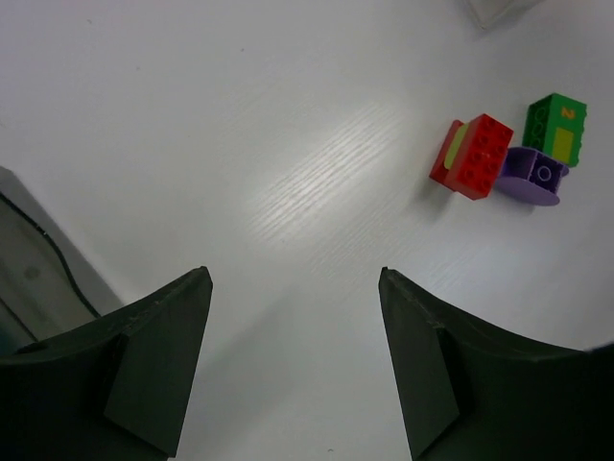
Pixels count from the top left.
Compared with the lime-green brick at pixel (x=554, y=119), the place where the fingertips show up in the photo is lower.
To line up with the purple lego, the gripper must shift right.
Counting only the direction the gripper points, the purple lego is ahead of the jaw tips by 0.171 meters.
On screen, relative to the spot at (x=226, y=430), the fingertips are higher.
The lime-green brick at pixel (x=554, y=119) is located 0.333 meters from the end effector's fingertips.
